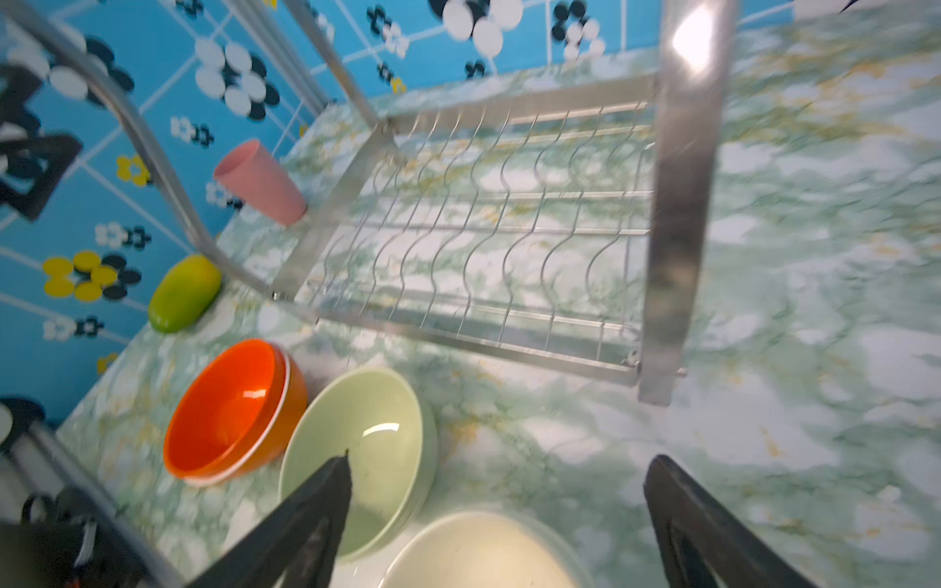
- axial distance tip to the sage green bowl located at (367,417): 14.2 cm
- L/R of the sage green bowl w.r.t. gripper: left
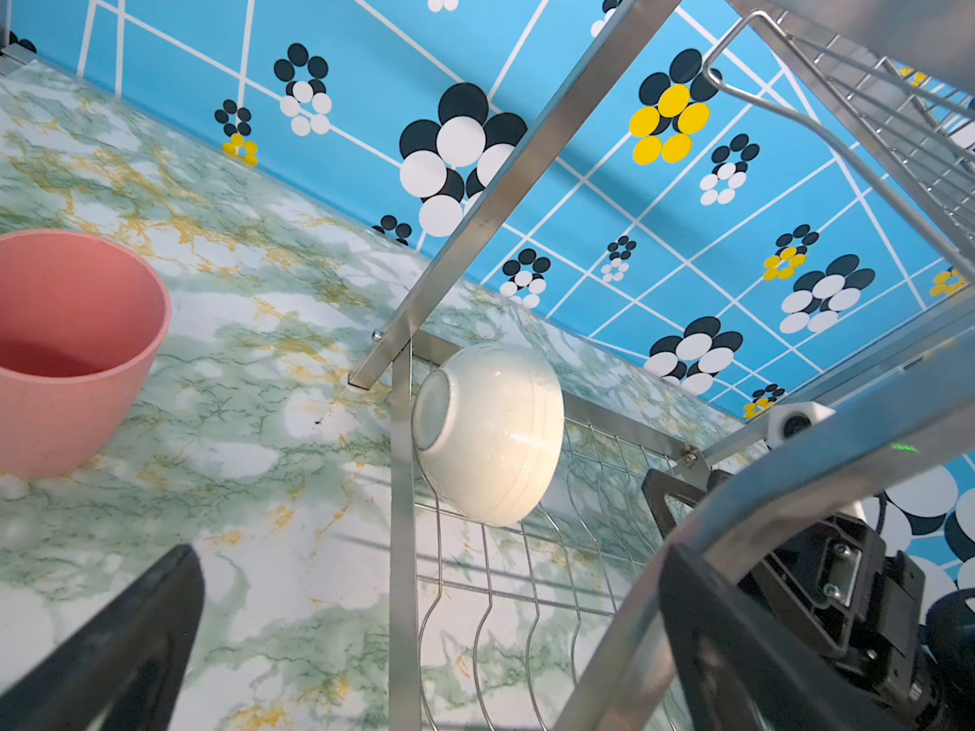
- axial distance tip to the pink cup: 15.0 cm
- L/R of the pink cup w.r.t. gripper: left
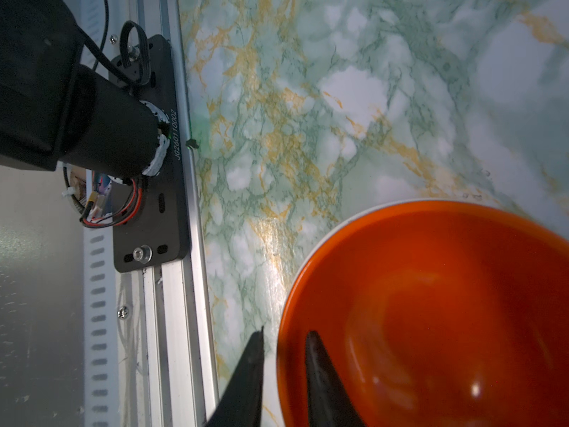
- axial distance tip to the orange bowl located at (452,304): 1.7 cm
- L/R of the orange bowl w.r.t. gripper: right
